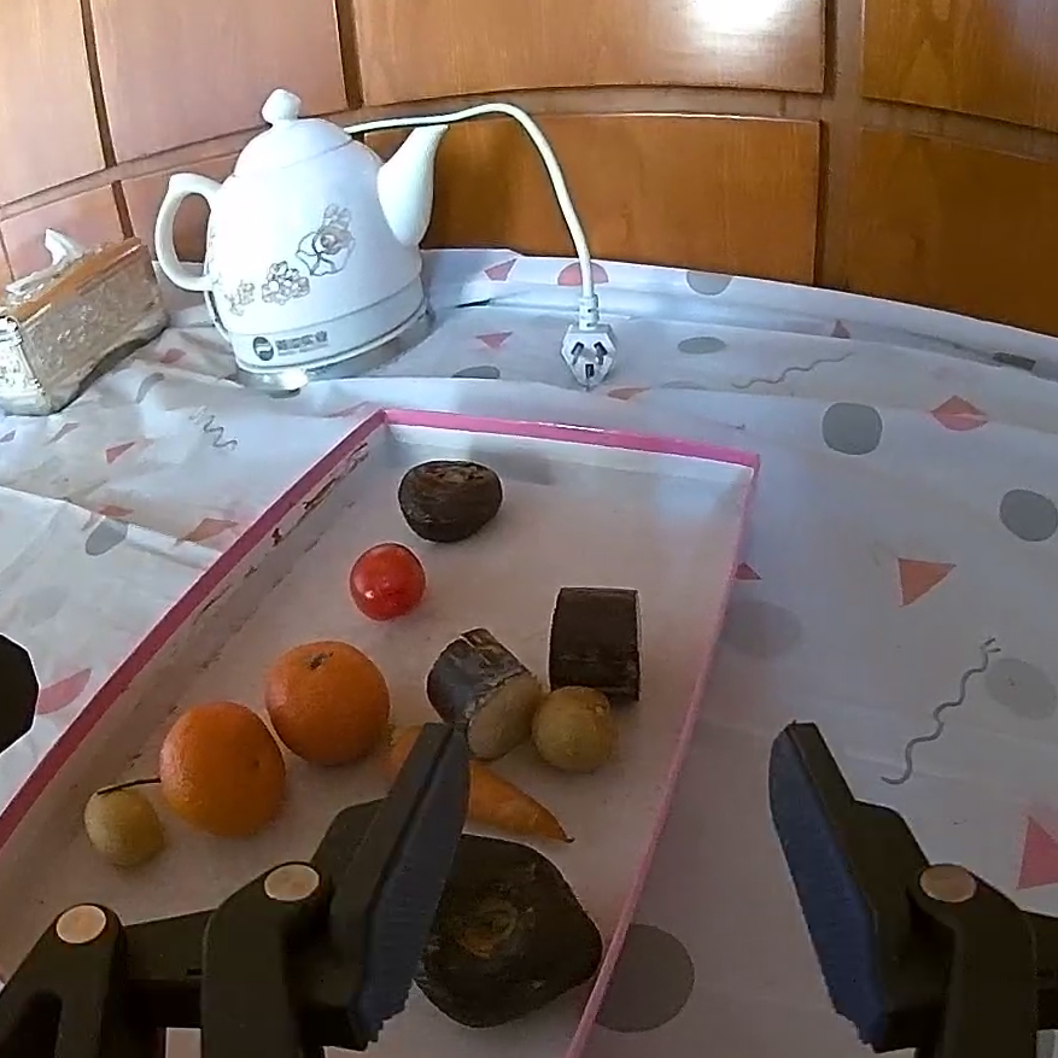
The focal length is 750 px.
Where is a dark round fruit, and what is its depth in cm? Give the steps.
Location: (450, 498)
Opposite edges: (398, 501), (502, 501)
Span in pixels = 502 - 398 = 104 px
Actual span ~ 4.4 cm
Depth = focal length * actual span / span in pixels = 750 * 4.4 / 104 = 31.7 cm
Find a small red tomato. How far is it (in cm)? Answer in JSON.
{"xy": [387, 580], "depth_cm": 26.0}
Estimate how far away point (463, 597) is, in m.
0.280
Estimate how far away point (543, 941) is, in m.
0.153
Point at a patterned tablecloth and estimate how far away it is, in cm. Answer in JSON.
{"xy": [1057, 568], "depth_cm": 29.1}
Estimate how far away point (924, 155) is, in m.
0.405
